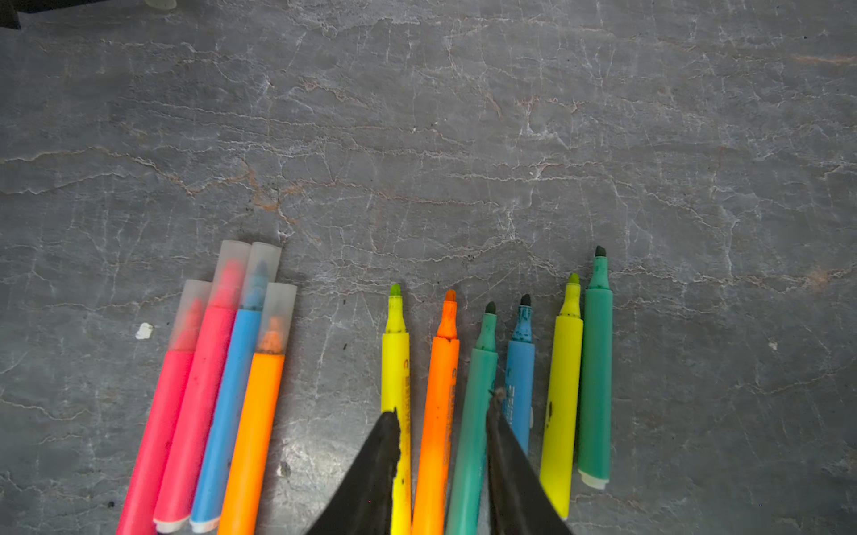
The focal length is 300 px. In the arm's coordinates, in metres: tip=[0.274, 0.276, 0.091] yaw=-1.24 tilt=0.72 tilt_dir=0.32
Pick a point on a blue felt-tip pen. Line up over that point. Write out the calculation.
Blue felt-tip pen: at (522, 348)
Going straight down, the gripper lands at: (434, 394)
Error right in the picture ≈ 0.048 m
Error up in the picture ≈ 0.022 m
Picture right, in the arm's axes = (cos(yaw), sin(yaw)) = (cos(-1.24), sin(-1.24)) = (0.325, -0.946)
Picture up, in the arm's axes = (-sin(yaw), cos(yaw)) = (0.946, 0.325)
Move = error right * picture right + error up * picture up = 0.048 * (0.325, -0.946) + 0.022 * (0.946, 0.325) = (0.036, -0.038) m
Target = tip + move = (0.274, 0.276) + (0.036, -0.038) = (0.310, 0.238) m
Length of the move = sqrt(0.036^2 + (-0.038)^2) = 0.052 m
Lined up to begin with (within 0.02 m)? 0.052 >= 0.02, so no
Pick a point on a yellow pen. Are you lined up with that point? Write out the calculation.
Yellow pen: at (397, 339)
Going straight down, the gripper lands at: (434, 394)
Error right in the picture ≈ -0.020 m
Error up in the picture ≈ 0.027 m
Picture right, in the arm's axes = (cos(yaw), sin(yaw)) = (cos(-1.24), sin(-1.24)) = (0.325, -0.946)
Picture up, in the arm's axes = (-sin(yaw), cos(yaw)) = (0.946, 0.325)
Move = error right * picture right + error up * picture up = -0.020 * (0.325, -0.946) + 0.027 * (0.946, 0.325) = (0.019, 0.028) m
Target = tip + move = (0.274, 0.276) + (0.019, 0.028) = (0.293, 0.304) m
Length of the move = sqrt(0.019^2 + 0.028^2) = 0.034 m
Lined up (within 0.02 m)? 0.034 >= 0.02, so no
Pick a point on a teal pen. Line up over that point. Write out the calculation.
Teal pen: at (462, 519)
Going straight down, the gripper lands at: (434, 394)
Error right in the picture ≈ 0.013 m
Error up in the picture ≈ -0.053 m
Picture right, in the arm's axes = (cos(yaw), sin(yaw)) = (cos(-1.24), sin(-1.24)) = (0.325, -0.946)
Picture up, in the arm's axes = (-sin(yaw), cos(yaw)) = (0.946, 0.325)
Move = error right * picture right + error up * picture up = 0.013 * (0.325, -0.946) + (-0.053) * (0.946, 0.325) = (-0.046, -0.030) m
Target = tip + move = (0.274, 0.276) + (-0.046, -0.030) = (0.228, 0.246) m
Length of the move = sqrt((-0.046)^2 + (-0.030)^2) = 0.055 m
Lined up to begin with (within 0.02 m)? 0.055 >= 0.02, so no
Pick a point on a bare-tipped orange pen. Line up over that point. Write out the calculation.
Bare-tipped orange pen: at (430, 506)
Going straight down, the gripper lands at: (434, 394)
Error right in the picture ≈ -0.003 m
Error up in the picture ≈ -0.048 m
Picture right, in the arm's axes = (cos(yaw), sin(yaw)) = (cos(-1.24), sin(-1.24)) = (0.325, -0.946)
Picture up, in the arm's axes = (-sin(yaw), cos(yaw)) = (0.946, 0.325)
Move = error right * picture right + error up * picture up = -0.003 * (0.325, -0.946) + (-0.048) * (0.946, 0.325) = (-0.046, -0.013) m
Target = tip + move = (0.274, 0.276) + (-0.046, -0.013) = (0.228, 0.263) m
Length of the move = sqrt((-0.046)^2 + (-0.013)^2) = 0.048 m
Lined up to begin with (within 0.02 m)? 0.048 >= 0.02, so no
